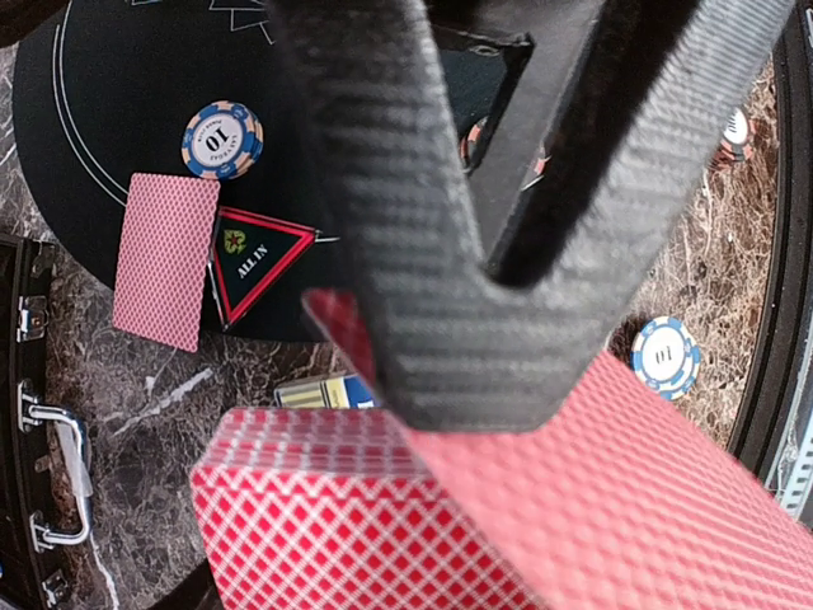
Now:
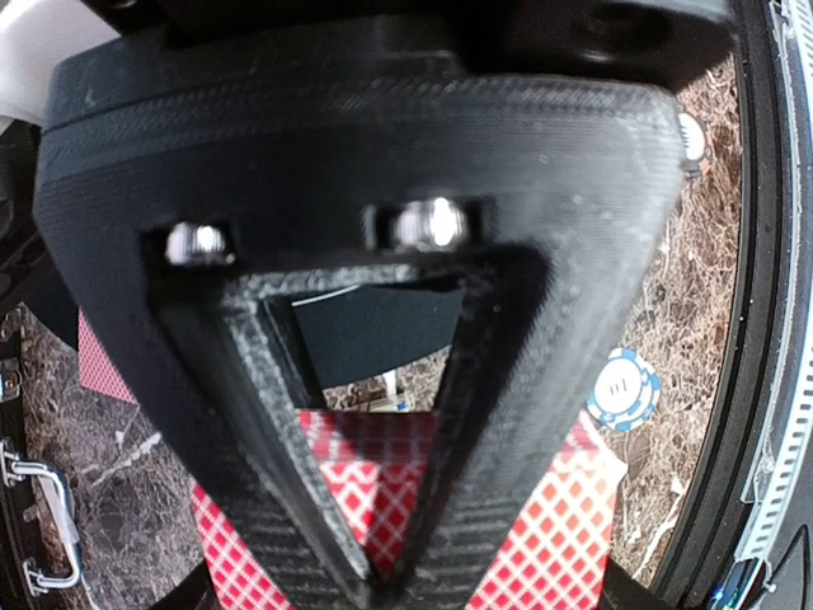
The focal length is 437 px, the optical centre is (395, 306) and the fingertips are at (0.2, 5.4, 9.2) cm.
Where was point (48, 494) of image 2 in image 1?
[64, 442]
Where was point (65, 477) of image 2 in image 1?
[84, 425]
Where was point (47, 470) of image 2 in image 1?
[66, 416]
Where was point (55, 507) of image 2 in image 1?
[70, 457]
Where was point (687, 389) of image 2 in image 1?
[723, 367]
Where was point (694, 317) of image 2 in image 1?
[731, 297]
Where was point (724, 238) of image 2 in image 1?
[761, 225]
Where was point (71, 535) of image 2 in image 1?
[84, 488]
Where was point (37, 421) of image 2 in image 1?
[60, 365]
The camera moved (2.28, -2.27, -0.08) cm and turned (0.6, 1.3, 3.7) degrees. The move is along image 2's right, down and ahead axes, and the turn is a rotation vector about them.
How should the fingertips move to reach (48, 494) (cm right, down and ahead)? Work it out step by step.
Same point in image 1: (64, 442)
Lens distortion: too large to triangulate
Estimated depth ≈ 20.3 cm
Right of the camera ≈ -22.6 cm
Down from the camera ≈ 12.3 cm
Offset = (right, down, depth) − fingertips = (-22.6, 12.3, 20.3) − (0.2, 5.4, 9.2) = (-22.8, 6.9, 11.1) cm
Would the fingertips close on that exact spot? no
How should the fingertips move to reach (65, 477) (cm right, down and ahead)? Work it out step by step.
Same point in image 1: (84, 425)
Lens distortion: too large to triangulate
Estimated depth ≈ 21.5 cm
Right of the camera ≈ -21.8 cm
Down from the camera ≈ 11.3 cm
Offset = (right, down, depth) − fingertips = (-21.8, 11.3, 21.5) − (0.2, 5.4, 9.2) = (-22.0, 5.9, 12.3) cm
Would the fingertips close on that exact spot? no
